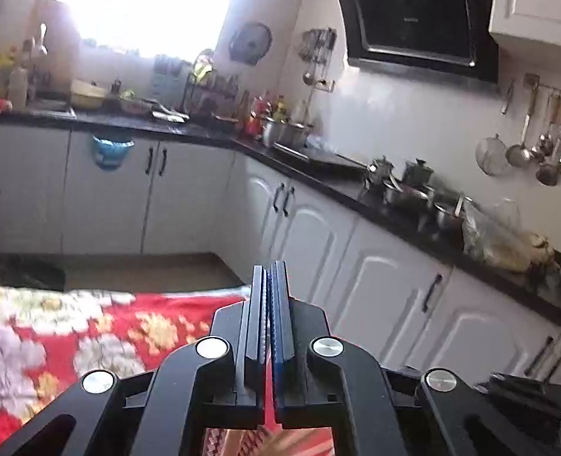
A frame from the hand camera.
How much more distant than pixel (334,358) is pixel (32,203)?
Answer: It's 46.9 in deeper.
How much more distant than pixel (68,425) is pixel (491,72)?
Answer: It's 44.6 in deeper.
How much more distant than pixel (508,365) is pixel (453,13)?
Answer: It's 14.2 in deeper.
Where along the depth axis is pixel (26,196), counting from the camera?
Answer: Its depth is about 48.9 in.
